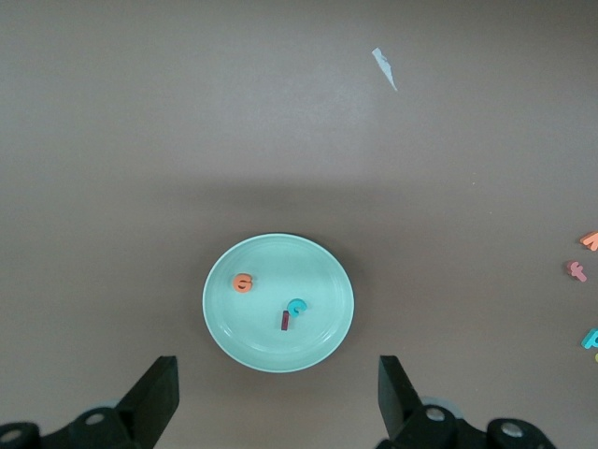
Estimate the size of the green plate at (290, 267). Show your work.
True size: about 19.6 cm
Edge pixels: (203, 303), (353, 303)
Size in the image = 353 - 203 = 150 px
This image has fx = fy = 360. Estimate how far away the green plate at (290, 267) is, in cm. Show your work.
Depth = focal length * true size / size in the image = 360 * 19.6 / 150 = 47.0 cm
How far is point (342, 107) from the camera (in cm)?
44.0
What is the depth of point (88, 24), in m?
0.41
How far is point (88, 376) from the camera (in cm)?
52.1
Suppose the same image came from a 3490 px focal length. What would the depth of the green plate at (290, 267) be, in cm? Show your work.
Depth = focal length * true size / size in the image = 3490 * 19.6 / 150 = 456.0 cm
